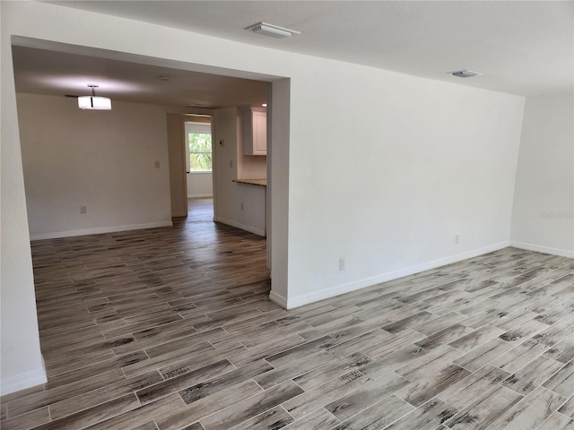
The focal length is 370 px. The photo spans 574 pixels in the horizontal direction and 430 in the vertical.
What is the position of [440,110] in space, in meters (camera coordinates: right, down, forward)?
(1.82, -1.24, 4.38)

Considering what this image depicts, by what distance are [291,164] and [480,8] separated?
5.74 feet

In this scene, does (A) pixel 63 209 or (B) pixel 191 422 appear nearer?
(B) pixel 191 422

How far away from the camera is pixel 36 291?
378cm

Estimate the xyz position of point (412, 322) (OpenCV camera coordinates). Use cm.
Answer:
(109, 95, 323)

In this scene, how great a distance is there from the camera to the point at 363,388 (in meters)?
2.35

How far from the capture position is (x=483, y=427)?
2016 mm

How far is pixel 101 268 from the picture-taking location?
4.60m

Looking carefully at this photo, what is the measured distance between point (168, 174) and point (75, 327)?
4.41 meters

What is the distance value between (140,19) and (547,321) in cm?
404

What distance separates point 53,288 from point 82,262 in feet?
3.04

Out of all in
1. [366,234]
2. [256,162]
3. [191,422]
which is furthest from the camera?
[256,162]

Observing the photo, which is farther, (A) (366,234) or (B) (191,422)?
(A) (366,234)

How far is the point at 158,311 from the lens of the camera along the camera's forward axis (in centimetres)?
342

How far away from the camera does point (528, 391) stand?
7.61ft

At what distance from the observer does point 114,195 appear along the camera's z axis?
653cm

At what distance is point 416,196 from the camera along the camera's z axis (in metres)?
4.35

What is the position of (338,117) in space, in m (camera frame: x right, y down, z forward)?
(0.49, -0.92, 3.51)

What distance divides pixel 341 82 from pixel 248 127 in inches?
138

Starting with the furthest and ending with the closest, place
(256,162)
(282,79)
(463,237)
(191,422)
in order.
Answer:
1. (256,162)
2. (463,237)
3. (282,79)
4. (191,422)

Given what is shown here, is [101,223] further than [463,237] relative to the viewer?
Yes

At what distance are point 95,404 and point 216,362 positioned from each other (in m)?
0.77

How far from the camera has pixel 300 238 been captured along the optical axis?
11.4ft
